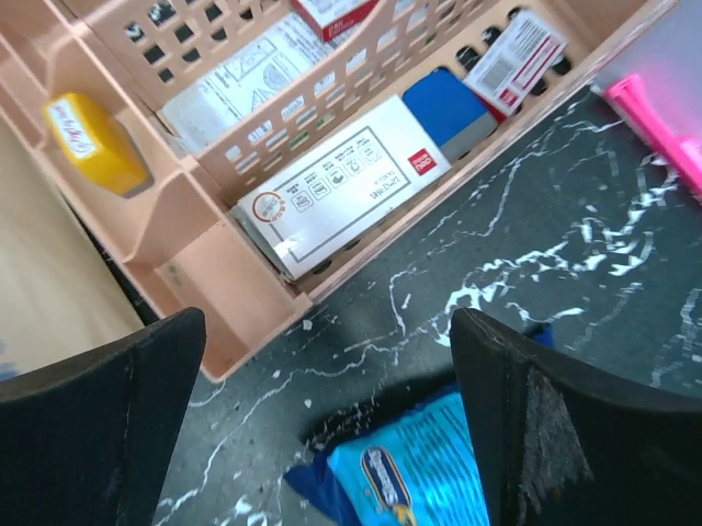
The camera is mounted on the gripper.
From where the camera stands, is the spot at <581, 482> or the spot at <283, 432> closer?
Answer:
The spot at <581, 482>
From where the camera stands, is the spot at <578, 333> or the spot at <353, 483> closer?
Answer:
The spot at <353, 483>
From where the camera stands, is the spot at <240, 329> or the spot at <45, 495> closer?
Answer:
The spot at <45, 495>
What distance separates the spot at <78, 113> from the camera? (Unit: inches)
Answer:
About 7.9 in
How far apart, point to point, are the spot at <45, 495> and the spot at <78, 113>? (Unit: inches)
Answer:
About 7.4 in
